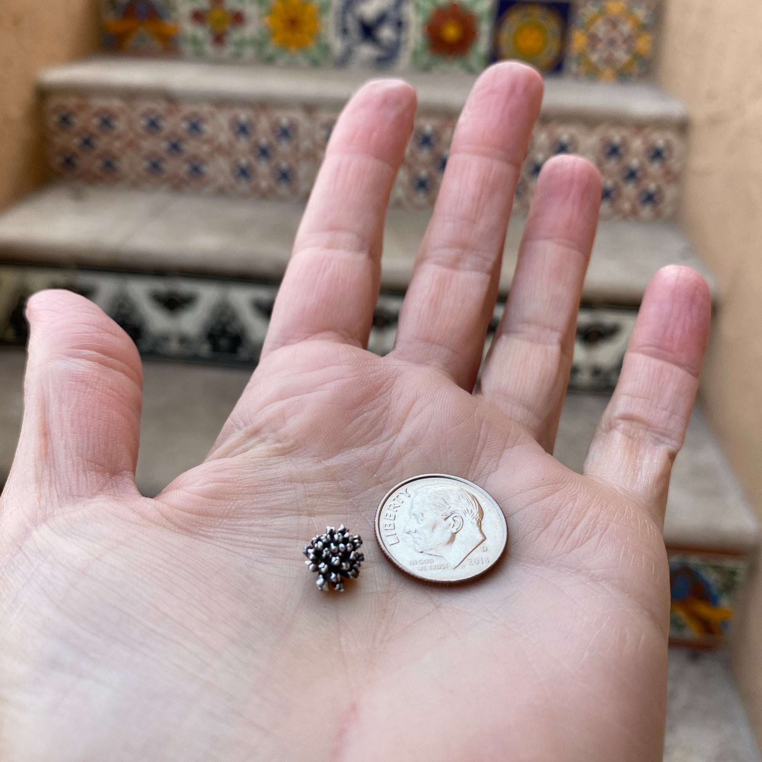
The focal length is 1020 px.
### Give me the width of the coin, please. I need it in cm. Number only.
1.8

### the depth at the oxidized silver jewelry piece? I need it in cm. Number only.
13.2

### How far is the oxidized silver jewelry piece at column 334, row 557 away from the coin at column 441, row 527? I need it in cm. Number only.
1.7

